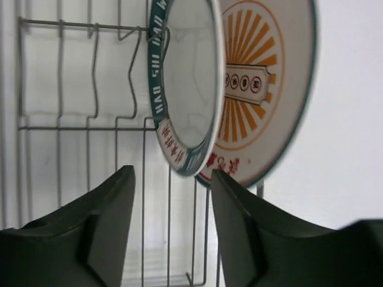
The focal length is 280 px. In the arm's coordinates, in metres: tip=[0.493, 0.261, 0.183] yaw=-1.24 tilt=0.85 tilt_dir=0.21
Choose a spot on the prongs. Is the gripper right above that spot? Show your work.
Prongs: pixel (93, 69)
Spot straight below the gripper: (151, 150)
Offset right in the image: about -0.066 m
Offset up in the image: about 0.092 m
Image right, in the arm's axes = (cos(yaw), sin(yaw)) = (cos(-1.24), sin(-1.24)) = (0.325, -0.946)
Image up, in the arm's axes = (-sin(yaw), cos(yaw)) = (0.946, 0.325)
Move = offset right * image right + offset up * image up = -0.066 * (0.325, -0.946) + 0.092 * (0.946, 0.325) = (0.066, 0.092) m
New position = tip + move = (0.493, 0.261) + (0.066, 0.092) = (0.559, 0.353) m
Distance to move = sqrt(0.066^2 + 0.092^2) = 0.113 m
Lined up (within 0.02 m)? 0.113 >= 0.02, so no
